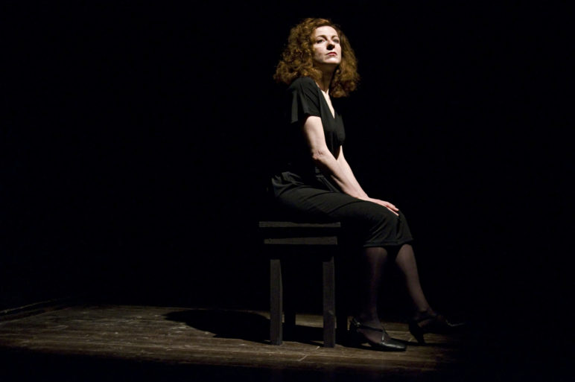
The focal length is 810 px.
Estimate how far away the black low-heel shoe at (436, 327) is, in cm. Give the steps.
Edge pixels: (415, 340), (463, 323)
Real size parallel to the image plane ≈ 20.9 cm
Size in pixels = √((463 - 415)² + (340 - 323)²) = 51 px
Distance from the camera = focal length · real size / size in pixels = 810 · 20.9 / 51 = 331.9 cm
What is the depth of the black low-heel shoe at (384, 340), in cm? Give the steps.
Edge pixels: (349, 329), (406, 349)
Real size parallel to the image plane ≈ 24.3 cm
Size in pixels = √((406 - 349)² + (349 - 329)²) = 60 px
Distance from the camera = focal length · real size / size in pixels = 810 · 24.3 / 60 = 328.1 cm
